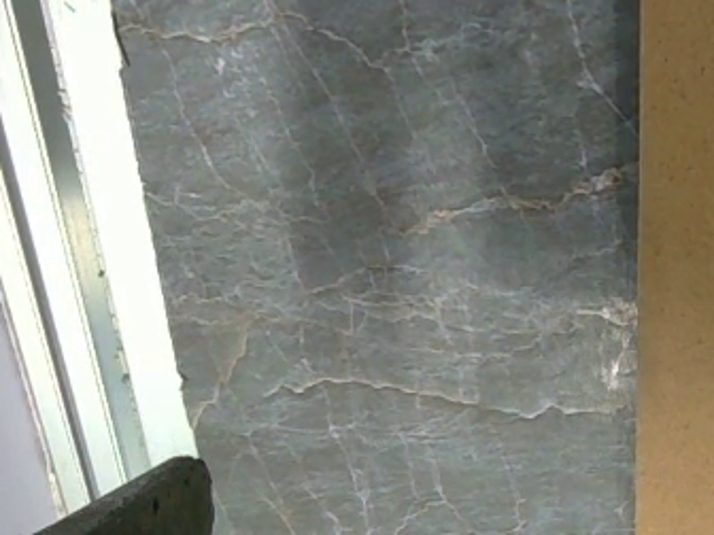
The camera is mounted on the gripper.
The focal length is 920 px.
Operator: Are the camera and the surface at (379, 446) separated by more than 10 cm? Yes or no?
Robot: Yes.
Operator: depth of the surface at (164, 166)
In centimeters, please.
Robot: I'd say 18.6 cm.
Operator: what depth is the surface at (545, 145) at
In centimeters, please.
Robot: Estimated at 15.7 cm.
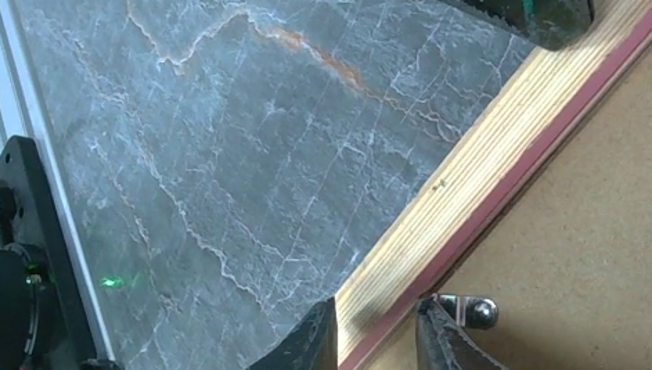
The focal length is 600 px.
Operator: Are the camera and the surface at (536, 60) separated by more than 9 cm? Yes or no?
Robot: Yes.
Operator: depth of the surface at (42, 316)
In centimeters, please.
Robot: I'd say 28.8 cm.
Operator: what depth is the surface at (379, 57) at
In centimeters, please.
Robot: Estimated at 18.9 cm.
